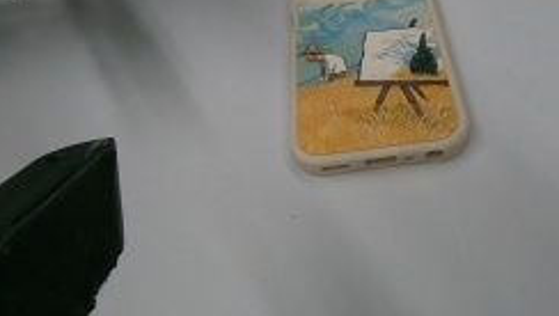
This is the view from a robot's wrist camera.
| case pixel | (x=374, y=60) |
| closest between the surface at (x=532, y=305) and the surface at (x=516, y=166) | surface at (x=532, y=305) |
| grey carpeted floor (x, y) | not in view |
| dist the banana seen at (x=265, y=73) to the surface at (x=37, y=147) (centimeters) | not in this picture |
